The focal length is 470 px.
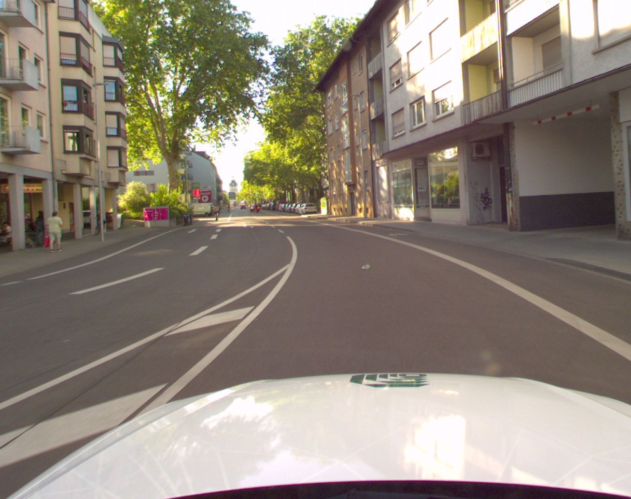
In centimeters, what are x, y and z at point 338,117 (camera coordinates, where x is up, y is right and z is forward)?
(1163, 224, 4088)

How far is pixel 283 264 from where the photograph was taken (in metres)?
10.9

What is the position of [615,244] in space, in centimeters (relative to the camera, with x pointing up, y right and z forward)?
(8, 683, 983)

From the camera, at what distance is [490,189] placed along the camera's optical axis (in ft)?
61.6

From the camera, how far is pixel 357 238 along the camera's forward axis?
647 inches

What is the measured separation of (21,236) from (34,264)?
25.8 ft

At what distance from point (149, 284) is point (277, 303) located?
141 inches

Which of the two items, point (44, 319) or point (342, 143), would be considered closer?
point (44, 319)

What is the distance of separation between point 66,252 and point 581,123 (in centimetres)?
2052

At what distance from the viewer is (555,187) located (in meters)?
15.4

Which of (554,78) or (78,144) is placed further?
(78,144)

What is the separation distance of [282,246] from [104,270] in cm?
503

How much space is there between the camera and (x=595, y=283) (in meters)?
6.99

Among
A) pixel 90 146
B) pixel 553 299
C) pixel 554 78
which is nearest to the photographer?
pixel 553 299

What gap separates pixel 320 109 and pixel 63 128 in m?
27.5

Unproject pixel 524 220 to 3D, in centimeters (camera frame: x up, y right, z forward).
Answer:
(94, 726, 1531)

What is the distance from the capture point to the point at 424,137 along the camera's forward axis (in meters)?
22.7

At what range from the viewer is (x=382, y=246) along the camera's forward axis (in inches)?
529

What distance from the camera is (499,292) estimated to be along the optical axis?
682 centimetres

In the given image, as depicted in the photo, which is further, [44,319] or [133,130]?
[133,130]

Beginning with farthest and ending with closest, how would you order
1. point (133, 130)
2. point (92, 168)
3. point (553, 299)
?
point (133, 130) → point (92, 168) → point (553, 299)

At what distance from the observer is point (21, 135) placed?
75.9 ft

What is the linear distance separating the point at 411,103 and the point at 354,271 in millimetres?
17751
